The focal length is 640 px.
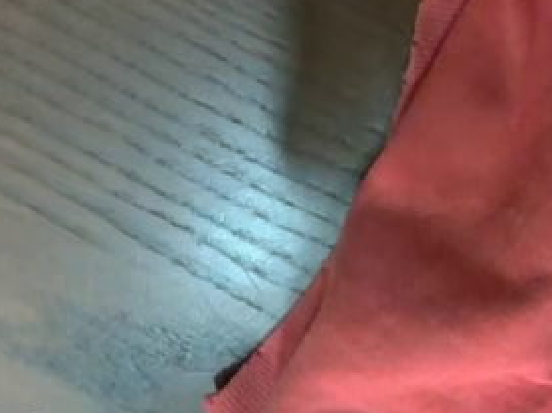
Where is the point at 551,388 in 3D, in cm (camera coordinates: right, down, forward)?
(6.6, 4.4, 14.5)

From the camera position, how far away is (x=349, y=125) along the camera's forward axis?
0.515 ft

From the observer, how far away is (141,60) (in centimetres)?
16.3

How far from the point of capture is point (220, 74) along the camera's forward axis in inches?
6.29

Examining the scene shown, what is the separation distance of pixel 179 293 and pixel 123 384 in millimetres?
36

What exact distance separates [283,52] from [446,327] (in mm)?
75

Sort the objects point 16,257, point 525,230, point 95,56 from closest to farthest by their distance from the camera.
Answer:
point 525,230 < point 95,56 < point 16,257

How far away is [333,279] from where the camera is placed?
5.93 inches

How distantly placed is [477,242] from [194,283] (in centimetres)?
7.9

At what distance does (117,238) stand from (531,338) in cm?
10.9

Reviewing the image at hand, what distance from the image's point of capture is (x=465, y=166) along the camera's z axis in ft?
0.459

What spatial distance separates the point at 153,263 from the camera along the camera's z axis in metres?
0.180

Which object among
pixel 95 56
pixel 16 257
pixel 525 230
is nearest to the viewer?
pixel 525 230

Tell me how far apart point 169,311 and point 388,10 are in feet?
0.327

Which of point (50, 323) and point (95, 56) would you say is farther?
point (50, 323)

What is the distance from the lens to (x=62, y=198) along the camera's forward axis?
179 millimetres

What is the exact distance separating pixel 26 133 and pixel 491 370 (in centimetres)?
13.0

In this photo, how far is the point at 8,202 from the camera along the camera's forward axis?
0.600 feet

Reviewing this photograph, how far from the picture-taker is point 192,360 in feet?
0.616

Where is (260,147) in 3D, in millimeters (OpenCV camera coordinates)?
(-3, -15, 163)

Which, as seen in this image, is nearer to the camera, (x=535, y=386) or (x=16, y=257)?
(x=535, y=386)

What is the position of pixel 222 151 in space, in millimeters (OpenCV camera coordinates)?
(-13, -14, 166)

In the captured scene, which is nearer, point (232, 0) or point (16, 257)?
point (232, 0)
